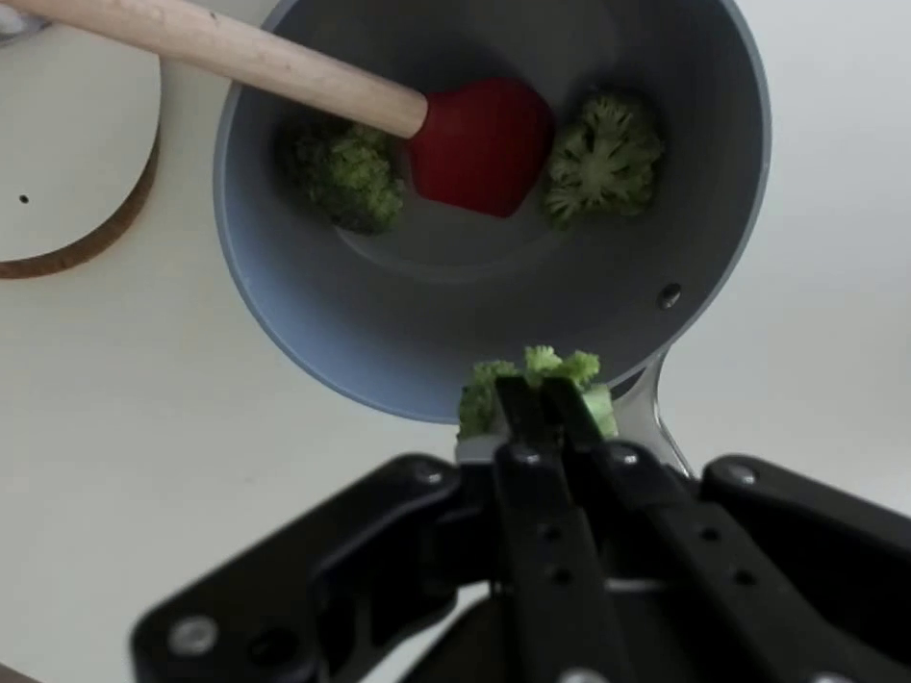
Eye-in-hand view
From the viewpoint of this photo, the broccoli at <610, 147> is 33.4 cm away.
The estimated width of the broccoli at <610, 147> is 5.0 cm.
The spatula at <477, 128> lies at roughly 29.7 cm from the camera.
